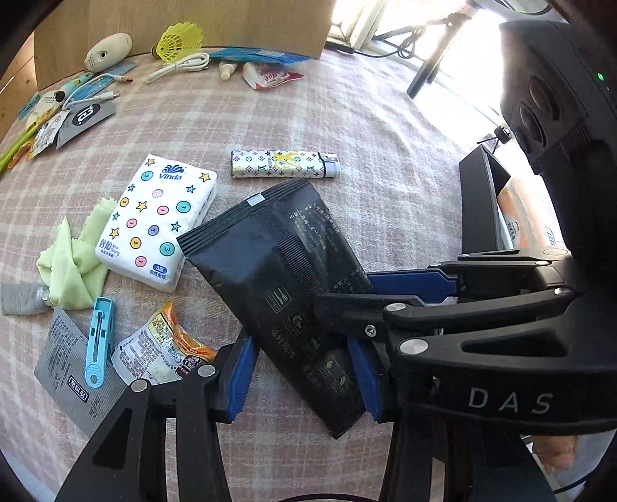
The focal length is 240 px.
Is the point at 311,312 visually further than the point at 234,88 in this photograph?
No

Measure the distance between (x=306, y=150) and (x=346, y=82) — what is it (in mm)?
170

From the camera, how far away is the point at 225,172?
17.8 cm

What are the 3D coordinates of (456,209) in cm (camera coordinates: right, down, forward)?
(18.4, -6.5, 24.4)

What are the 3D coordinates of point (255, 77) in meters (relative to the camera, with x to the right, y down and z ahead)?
(-0.059, -0.220, 0.217)

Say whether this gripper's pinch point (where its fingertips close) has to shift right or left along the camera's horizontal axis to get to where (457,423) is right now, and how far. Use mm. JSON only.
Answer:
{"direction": "right", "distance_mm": 42}

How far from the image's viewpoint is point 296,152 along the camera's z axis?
18.8cm

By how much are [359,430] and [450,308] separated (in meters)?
0.137

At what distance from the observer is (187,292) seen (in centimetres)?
14.6

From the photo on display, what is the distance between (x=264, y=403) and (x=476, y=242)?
0.232 metres

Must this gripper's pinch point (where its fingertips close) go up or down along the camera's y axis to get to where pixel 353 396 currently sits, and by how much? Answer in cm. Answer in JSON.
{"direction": "down", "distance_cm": 4.7}

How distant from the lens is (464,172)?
9.72 inches

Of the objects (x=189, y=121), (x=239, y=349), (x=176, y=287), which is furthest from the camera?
(x=189, y=121)

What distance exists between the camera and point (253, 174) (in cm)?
17.7

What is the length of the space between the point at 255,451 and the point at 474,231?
0.274 meters

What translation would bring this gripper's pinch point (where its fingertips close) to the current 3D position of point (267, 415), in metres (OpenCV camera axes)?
(-0.025, 0.067, 0.004)

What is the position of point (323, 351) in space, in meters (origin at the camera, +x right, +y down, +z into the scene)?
(0.010, 0.047, 0.119)

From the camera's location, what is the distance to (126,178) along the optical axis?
0.154m

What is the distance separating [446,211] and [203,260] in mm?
256

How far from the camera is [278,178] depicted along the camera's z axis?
0.189 m

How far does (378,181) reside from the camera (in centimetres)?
21.8

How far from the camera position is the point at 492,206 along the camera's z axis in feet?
0.579

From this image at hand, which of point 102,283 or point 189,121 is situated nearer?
point 102,283

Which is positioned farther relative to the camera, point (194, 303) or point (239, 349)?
point (194, 303)

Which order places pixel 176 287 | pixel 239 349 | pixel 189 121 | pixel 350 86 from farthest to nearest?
pixel 350 86, pixel 189 121, pixel 176 287, pixel 239 349

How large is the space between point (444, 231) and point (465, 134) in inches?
10.84

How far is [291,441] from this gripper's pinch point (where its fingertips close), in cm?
9.0
